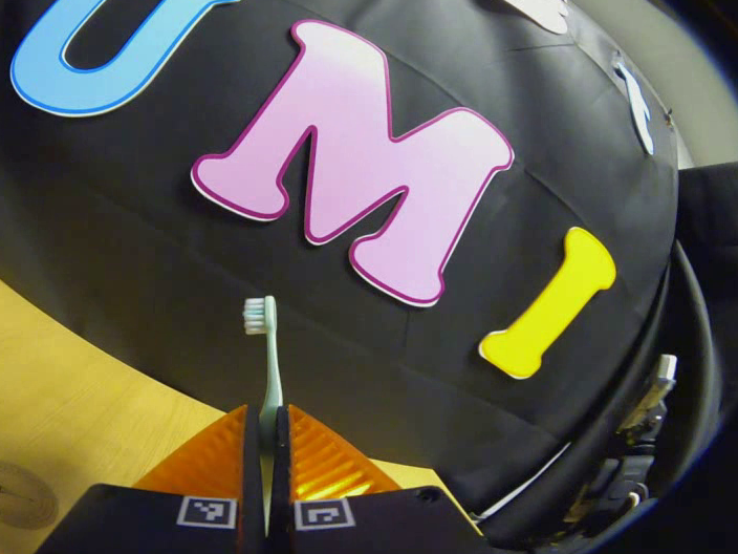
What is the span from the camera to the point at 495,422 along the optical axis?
1.925 ft

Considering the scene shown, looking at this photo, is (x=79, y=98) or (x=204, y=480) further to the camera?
(x=79, y=98)

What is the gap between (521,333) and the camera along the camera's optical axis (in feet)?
1.741

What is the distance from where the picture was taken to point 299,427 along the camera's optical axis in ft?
0.391

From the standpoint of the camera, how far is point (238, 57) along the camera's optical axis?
0.295 meters

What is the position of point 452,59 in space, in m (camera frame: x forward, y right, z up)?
(0.380, 0.150, 0.342)

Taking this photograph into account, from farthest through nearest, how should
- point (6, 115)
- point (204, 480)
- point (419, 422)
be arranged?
1. point (419, 422)
2. point (6, 115)
3. point (204, 480)

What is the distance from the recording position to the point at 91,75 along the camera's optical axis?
23.2 cm

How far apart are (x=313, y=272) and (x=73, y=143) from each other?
371 millimetres

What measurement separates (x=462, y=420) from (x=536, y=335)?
0.215 meters

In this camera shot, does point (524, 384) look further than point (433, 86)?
Yes

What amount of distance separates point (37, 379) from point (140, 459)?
182 millimetres

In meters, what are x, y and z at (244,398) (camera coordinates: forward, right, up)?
(0.457, -0.178, -0.214)

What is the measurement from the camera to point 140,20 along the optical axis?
22.9 centimetres

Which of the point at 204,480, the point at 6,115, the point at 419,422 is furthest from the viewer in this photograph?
the point at 419,422

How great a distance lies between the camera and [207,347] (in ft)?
1.366

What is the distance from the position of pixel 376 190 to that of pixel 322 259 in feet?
0.383

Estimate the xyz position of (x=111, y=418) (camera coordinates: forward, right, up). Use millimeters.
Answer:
(294, -304, -214)

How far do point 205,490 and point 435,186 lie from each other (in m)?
0.423

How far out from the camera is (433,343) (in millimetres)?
489

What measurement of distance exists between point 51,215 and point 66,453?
0.362m

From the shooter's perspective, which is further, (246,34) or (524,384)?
(524,384)

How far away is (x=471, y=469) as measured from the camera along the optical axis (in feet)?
2.067
